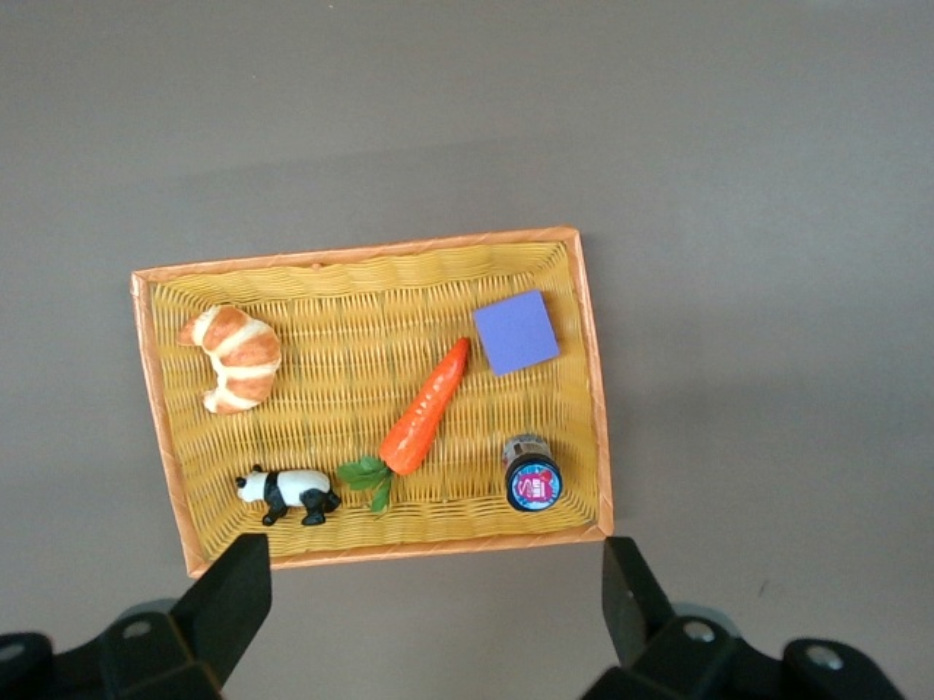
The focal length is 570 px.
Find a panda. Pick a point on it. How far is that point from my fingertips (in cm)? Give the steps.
Where the fingertips would meet: pixel (436, 569), depth ≈ 16.4 cm
Panda: pixel (302, 487), depth ≈ 53.7 cm
Forward = object depth - fingertip depth = 53.7 - 16.4 = 37.3 cm
Right of the fingertips ≈ -15.0 cm
Down from the fingertips ≈ 6.3 cm
Distance = sqrt(forward^2 + right^2 + down^2) = sqrt(37.3^2 + (-15.0)^2 + 6.3^2) = 40.7 cm
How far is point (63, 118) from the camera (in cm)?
53.5
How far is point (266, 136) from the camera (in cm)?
53.8
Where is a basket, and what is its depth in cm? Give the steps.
Position in the image: (365, 320)
Edge pixels: (154, 426), (600, 380)
Span in pixels = sqrt((600 - 154)^2 + (426 - 380)^2) = 448 px
True span ≈ 39.6 cm
Distance = focal length * true span / span in pixels = 570 * 39.6 / 448 = 50.4 cm
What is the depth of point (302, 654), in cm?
59.0
